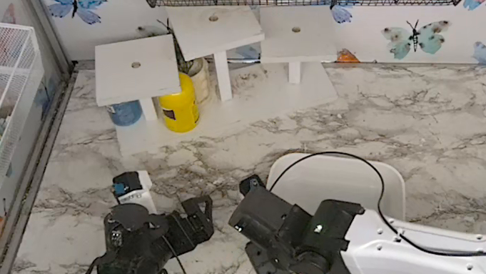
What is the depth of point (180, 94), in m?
0.998
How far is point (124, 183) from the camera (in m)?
0.783
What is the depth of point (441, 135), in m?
1.115
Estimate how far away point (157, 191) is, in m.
1.030
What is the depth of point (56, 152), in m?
1.088
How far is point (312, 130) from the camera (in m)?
1.125
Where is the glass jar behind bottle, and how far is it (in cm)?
(203, 69), 111.1 cm
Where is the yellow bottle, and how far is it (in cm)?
(180, 113), 103.9 cm
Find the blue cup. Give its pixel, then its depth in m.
(129, 113), 1.078 m
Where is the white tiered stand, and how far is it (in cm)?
(145, 70), 101.5 cm
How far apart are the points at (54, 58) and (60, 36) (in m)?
0.051
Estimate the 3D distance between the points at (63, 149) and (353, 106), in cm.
60.8
